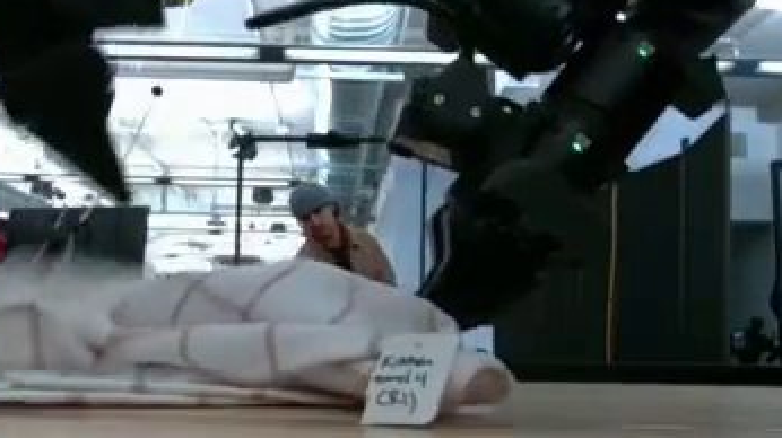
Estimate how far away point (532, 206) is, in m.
0.30
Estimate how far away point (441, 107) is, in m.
0.35
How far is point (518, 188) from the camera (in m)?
0.30
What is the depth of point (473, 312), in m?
0.37
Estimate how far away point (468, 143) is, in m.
0.36
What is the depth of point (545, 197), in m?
0.30
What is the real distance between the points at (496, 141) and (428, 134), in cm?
3.3
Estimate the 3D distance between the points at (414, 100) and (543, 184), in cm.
8.8
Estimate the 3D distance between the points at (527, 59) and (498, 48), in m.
0.02
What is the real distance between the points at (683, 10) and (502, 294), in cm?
17.0
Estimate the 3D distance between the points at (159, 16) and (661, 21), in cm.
28.0
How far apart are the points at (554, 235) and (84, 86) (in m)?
0.24
